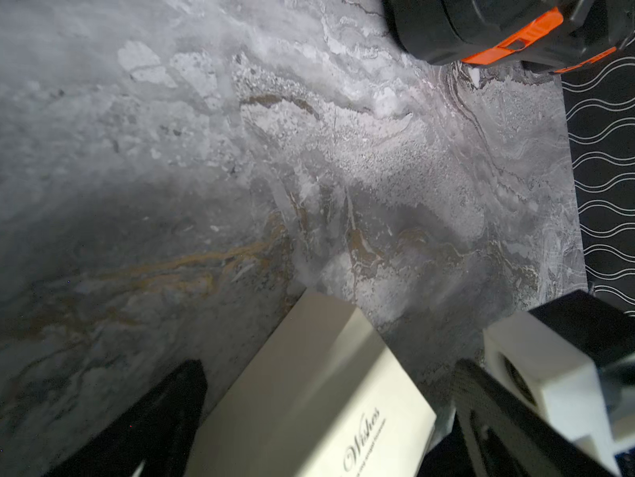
Measured from the camera, the spot at pixel column 210, row 401 is 0.10 meters away.
In camera coordinates, the spot at pixel column 434, row 316 has a depth of 0.19 meters.
Looking at the spot at pixel column 383, row 39 and the spot at pixel column 428, row 378, the camera sits closer to the spot at pixel column 383, row 39.
Measured from the camera, the spot at pixel column 582, row 130 is 0.43 meters away.
The depth of the spot at pixel column 357, row 71 is 0.14 meters.
The spot at pixel column 504, row 219 sits 0.26 meters from the camera.
Going straight from the spot at pixel column 582, row 130 to the spot at pixel column 383, row 39 covers 0.50 meters.
